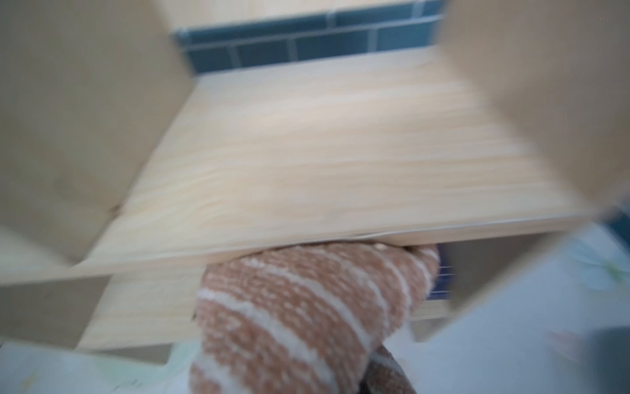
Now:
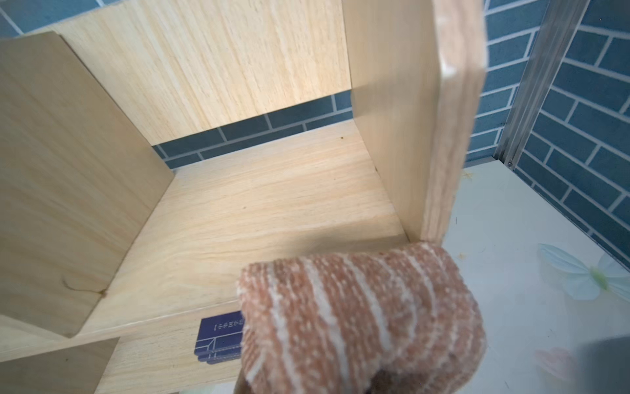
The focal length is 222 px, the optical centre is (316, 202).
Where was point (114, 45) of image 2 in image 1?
out of view
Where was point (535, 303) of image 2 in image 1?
[552, 288]
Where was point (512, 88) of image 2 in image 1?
hidden
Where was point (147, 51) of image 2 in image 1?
out of view
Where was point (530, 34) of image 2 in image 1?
out of view
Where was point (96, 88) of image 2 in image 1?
out of view
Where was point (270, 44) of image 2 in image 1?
out of view
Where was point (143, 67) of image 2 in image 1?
out of view
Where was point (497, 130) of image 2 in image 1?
hidden
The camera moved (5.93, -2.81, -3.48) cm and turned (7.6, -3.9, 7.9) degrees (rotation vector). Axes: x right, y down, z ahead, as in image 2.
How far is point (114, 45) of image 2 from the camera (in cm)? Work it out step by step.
In image 1: out of view, so can't triangulate
Depth: about 15.6 cm
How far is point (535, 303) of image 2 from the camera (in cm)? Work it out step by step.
In image 1: (552, 288)
Lens distortion: small, but non-square pixels can throw off triangulation
Depth: about 30.3 cm
